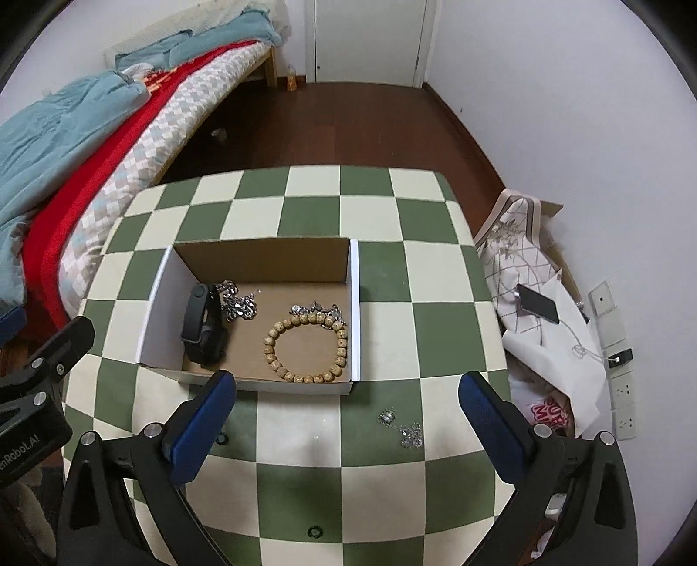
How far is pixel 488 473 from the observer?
19.5cm

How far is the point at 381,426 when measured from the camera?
221 millimetres

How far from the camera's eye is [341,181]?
1.193 feet

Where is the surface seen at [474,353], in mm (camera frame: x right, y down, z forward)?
(133, 60, 254)

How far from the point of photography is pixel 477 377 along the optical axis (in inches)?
3.75

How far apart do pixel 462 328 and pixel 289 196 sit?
10.85 inches

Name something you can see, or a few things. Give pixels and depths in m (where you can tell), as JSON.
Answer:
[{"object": "wooden bead bracelet", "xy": [304, 345]}, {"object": "black smartwatch", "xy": [202, 325], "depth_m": 0.209}, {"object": "cardboard box", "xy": [261, 252], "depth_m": 0.239}, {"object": "loose silver chain", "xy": [411, 437]}, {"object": "checkered table", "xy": [379, 204], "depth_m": 0.344}]

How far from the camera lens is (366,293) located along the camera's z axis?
0.282m

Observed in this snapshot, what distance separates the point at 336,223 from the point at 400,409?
22.6cm

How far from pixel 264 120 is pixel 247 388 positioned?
5.261 ft

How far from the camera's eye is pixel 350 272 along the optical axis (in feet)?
0.692

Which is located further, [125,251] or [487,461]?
[125,251]

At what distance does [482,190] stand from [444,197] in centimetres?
91.9

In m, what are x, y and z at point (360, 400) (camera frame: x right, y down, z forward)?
(0.013, 0.095, 0.231)

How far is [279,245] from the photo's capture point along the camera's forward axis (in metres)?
0.231

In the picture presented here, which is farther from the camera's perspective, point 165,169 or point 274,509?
point 165,169

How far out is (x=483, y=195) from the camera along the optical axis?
41.12 inches

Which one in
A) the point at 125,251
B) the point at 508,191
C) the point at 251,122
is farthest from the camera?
the point at 251,122
